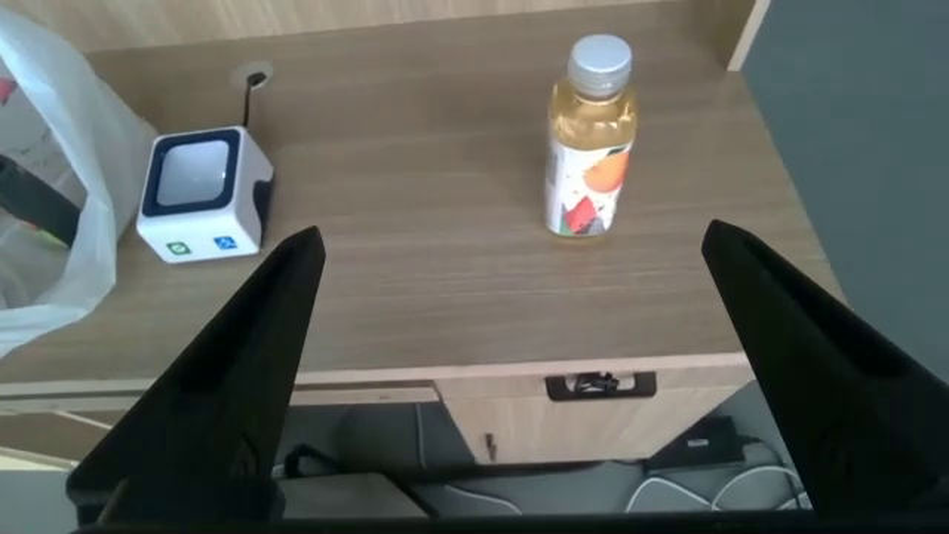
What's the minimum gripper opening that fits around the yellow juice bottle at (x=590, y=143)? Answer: My estimate is 5.9 centimeters.
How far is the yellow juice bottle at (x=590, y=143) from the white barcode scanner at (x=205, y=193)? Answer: Approximately 34.4 centimeters.
